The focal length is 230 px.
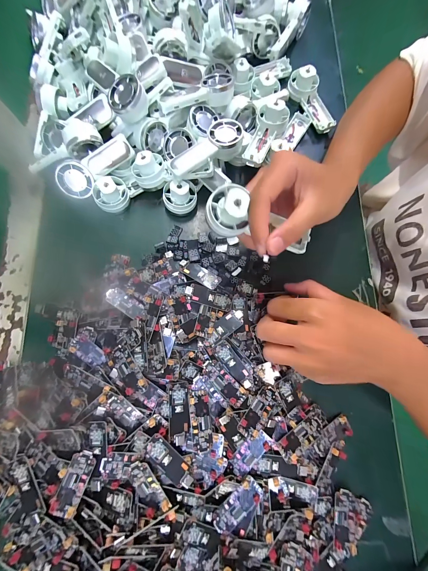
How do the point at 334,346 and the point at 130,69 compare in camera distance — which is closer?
the point at 334,346

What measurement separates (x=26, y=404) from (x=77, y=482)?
0.089 m

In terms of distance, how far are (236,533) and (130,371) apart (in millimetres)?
170

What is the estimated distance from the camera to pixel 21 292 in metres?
0.268

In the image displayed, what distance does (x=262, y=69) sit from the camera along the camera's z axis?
1.082 feet

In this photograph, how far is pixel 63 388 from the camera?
0.222 metres

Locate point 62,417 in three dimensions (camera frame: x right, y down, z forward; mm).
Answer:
(-137, 119, 212)

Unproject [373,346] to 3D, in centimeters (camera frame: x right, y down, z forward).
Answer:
(13.2, 5.1, 19.4)

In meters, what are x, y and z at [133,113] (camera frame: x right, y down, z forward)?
(-0.086, -0.185, 0.253)

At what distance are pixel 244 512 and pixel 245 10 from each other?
59.0cm

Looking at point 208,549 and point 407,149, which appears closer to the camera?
point 208,549

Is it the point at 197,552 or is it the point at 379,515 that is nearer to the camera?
the point at 197,552

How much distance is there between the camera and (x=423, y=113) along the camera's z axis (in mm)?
268

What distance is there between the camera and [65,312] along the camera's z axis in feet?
0.840

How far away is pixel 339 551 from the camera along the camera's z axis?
0.219 metres

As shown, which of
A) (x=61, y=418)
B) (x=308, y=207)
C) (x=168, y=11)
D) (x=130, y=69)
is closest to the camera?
(x=308, y=207)

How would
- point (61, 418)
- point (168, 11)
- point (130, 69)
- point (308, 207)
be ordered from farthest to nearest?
1. point (168, 11)
2. point (130, 69)
3. point (61, 418)
4. point (308, 207)

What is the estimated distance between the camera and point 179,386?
0.738 feet

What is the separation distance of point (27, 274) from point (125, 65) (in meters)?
0.267

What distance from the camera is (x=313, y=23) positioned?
345mm

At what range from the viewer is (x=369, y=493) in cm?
23.7

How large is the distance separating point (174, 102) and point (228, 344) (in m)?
0.279

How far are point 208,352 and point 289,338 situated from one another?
3.46 inches
